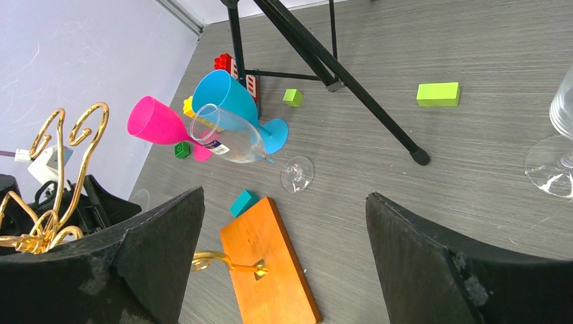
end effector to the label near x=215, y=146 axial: 0.155m
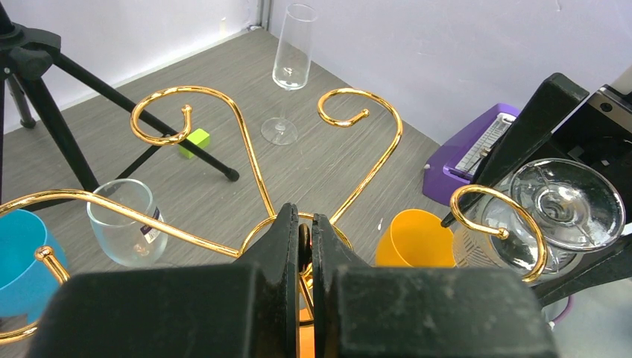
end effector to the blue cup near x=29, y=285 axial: 0.027m
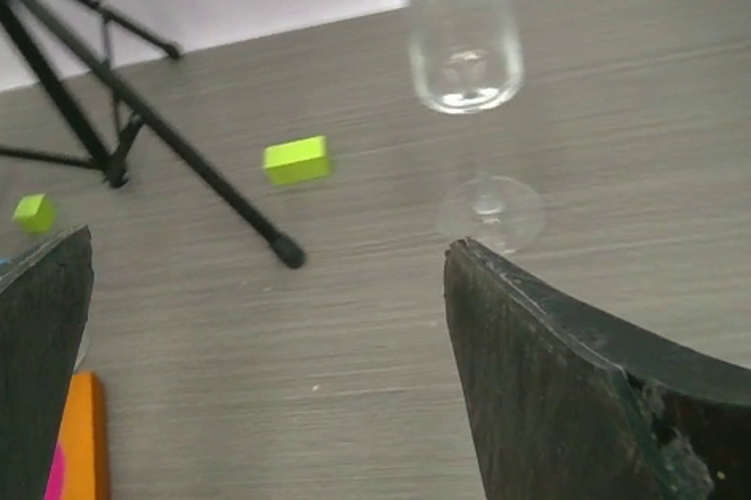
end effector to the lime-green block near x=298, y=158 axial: 0.286m
